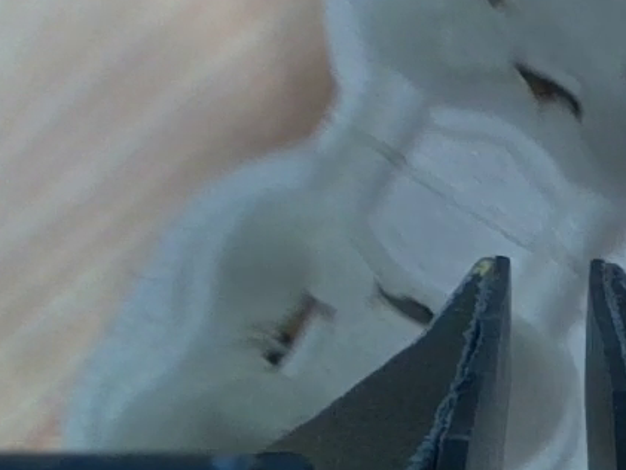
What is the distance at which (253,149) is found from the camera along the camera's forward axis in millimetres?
270

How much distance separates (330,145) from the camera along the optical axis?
21.5cm

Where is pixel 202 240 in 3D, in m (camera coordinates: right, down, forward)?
(-0.022, 0.001, 0.216)

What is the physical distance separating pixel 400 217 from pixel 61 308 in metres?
0.106

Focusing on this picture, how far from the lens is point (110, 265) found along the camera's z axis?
279mm

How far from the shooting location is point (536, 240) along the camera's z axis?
0.215 metres

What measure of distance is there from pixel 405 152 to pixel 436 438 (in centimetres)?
13.8

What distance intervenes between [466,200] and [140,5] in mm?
108

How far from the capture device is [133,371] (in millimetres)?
226

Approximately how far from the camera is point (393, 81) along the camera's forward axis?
0.213 meters

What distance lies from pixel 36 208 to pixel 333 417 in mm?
203

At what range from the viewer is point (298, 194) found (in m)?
0.218

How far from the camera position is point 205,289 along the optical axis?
0.220 metres

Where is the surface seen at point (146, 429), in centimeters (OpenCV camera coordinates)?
(-3.5, 4.3, 23.2)

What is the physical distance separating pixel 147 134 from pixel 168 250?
0.066m

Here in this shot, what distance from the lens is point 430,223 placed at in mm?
221

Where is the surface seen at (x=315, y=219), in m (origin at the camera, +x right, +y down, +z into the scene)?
(0.001, -0.004, 0.222)

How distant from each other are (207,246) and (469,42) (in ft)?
0.250
